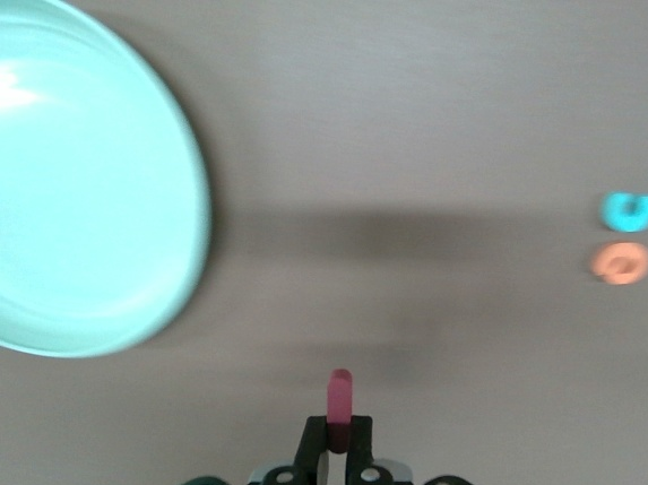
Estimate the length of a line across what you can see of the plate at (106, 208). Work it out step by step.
Physical span ≈ 17.6 cm
Edge pixels: (105, 27), (105, 353)
Apparent span = 353 - 27 = 326 px
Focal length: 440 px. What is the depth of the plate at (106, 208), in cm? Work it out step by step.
Depth = focal length * physical span / apparent span = 440 * 17.6 / 326 = 23.8 cm
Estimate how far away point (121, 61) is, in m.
0.22
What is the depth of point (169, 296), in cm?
25.2
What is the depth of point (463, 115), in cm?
23.6
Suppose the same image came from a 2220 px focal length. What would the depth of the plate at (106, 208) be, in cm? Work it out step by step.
Depth = focal length * physical span / apparent span = 2220 * 17.6 / 326 = 119.9 cm
